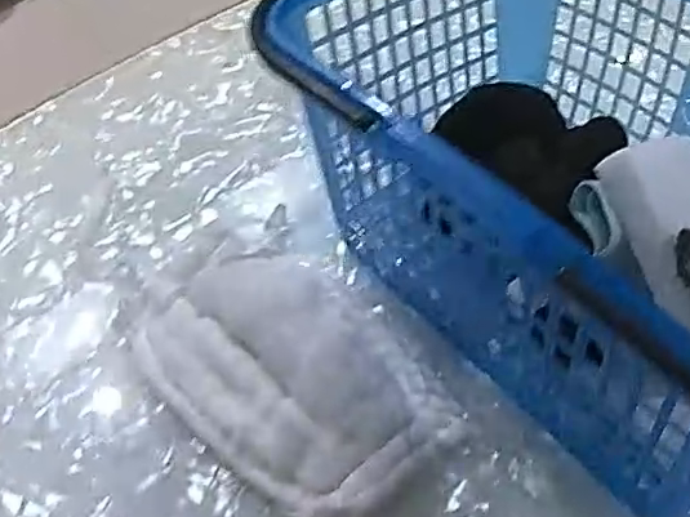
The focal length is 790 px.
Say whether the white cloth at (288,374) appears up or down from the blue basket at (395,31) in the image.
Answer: down
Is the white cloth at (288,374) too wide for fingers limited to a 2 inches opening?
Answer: yes
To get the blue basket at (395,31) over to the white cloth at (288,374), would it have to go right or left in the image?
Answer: left
